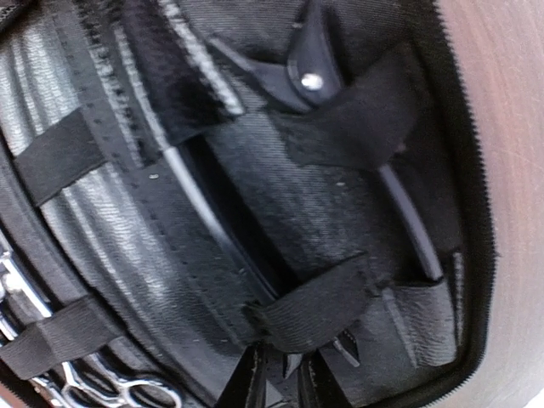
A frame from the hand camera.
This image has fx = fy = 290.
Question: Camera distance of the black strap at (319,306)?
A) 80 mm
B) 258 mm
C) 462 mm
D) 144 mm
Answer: A

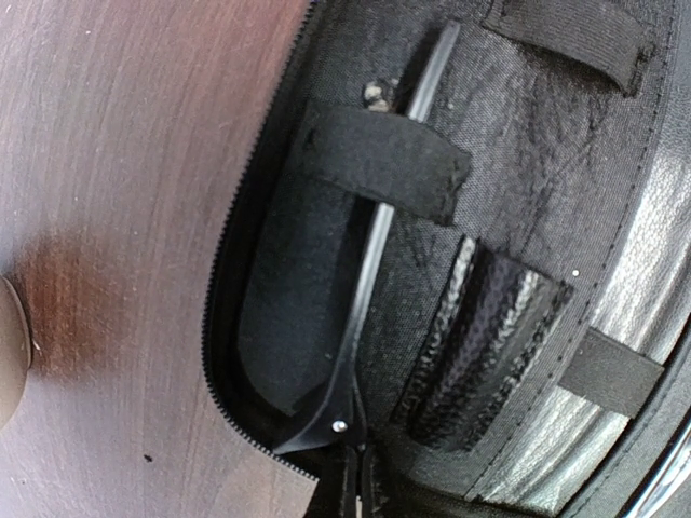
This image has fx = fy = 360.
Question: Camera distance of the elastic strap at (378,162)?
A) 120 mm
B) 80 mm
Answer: B

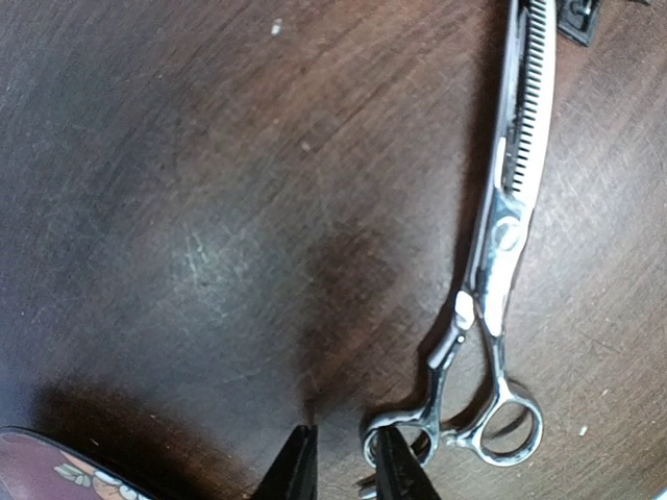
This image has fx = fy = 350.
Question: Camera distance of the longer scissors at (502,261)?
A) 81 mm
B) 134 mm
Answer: A

